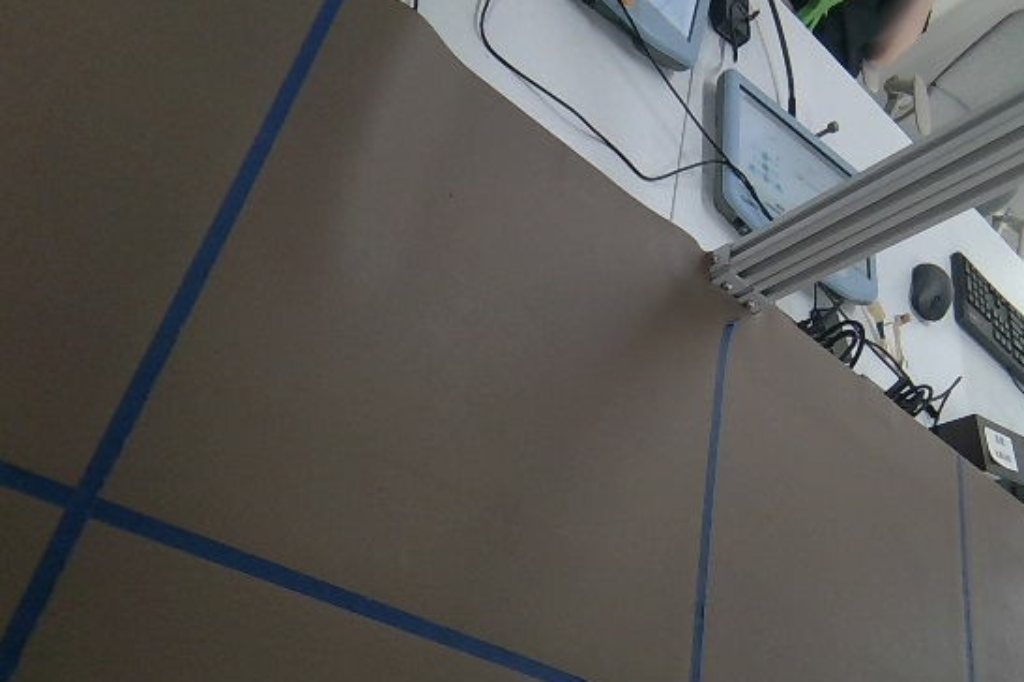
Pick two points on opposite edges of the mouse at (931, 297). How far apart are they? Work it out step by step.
Real size ≈ 8.8 cm
Edges: (931, 265), (931, 321)
Apparent size = 321 - 265 = 56 px
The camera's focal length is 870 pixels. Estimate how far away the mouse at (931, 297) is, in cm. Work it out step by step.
Depth = focal length · real size / apparent size = 870 · 8.8 / 56 = 136.7 cm
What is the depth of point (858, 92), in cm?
137.6
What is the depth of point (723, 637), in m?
0.644
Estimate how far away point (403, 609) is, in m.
0.479
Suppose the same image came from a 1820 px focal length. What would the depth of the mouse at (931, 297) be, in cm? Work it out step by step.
Depth = focal length · real size / apparent size = 1820 · 8.8 / 56 = 286.0 cm
